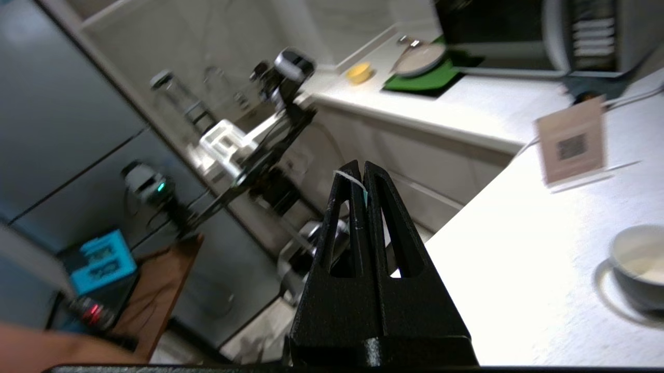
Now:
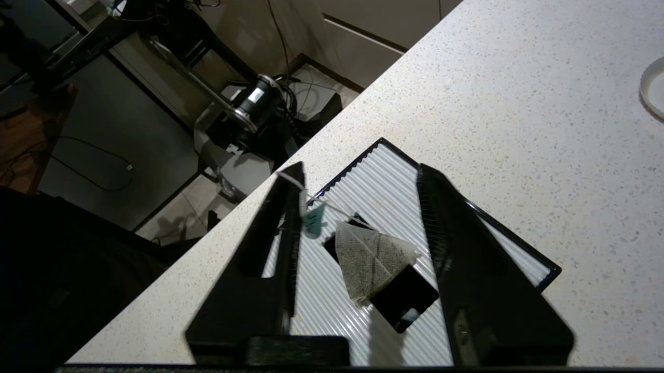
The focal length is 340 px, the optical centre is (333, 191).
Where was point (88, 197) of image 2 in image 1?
[189, 314]
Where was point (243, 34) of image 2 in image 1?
[323, 183]
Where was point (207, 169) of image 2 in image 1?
[286, 293]
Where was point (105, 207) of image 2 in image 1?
[200, 323]
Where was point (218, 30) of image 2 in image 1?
[304, 181]
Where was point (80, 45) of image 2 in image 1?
[211, 206]
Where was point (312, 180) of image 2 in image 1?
hidden
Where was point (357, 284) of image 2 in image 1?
out of view
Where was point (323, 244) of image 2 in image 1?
out of view
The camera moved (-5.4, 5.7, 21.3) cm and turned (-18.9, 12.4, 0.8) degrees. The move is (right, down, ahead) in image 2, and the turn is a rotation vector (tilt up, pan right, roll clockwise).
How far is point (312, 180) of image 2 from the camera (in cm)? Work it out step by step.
In image 1: hidden, so can't triangulate
Depth by eye ≈ 42.8 cm
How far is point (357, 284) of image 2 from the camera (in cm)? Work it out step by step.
In image 1: out of view, so can't triangulate
Depth by eye ≈ 19.1 cm
